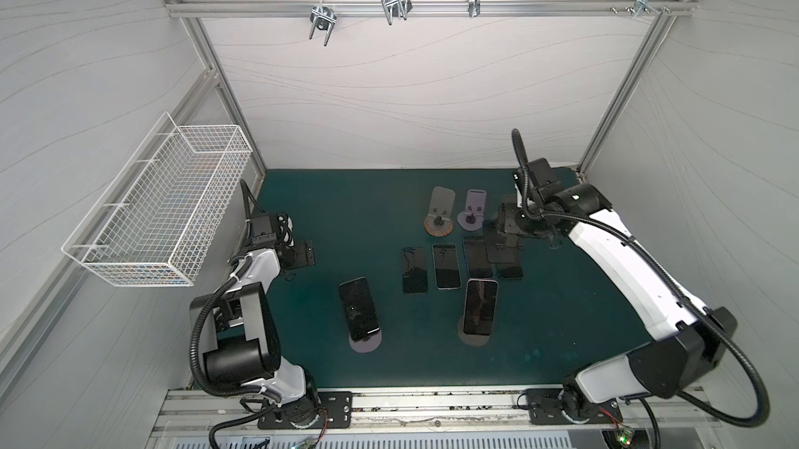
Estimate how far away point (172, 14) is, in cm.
80.6
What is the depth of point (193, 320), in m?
0.451
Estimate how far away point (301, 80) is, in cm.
100.0
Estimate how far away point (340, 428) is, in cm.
72.6
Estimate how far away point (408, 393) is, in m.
0.785
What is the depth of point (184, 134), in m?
0.791
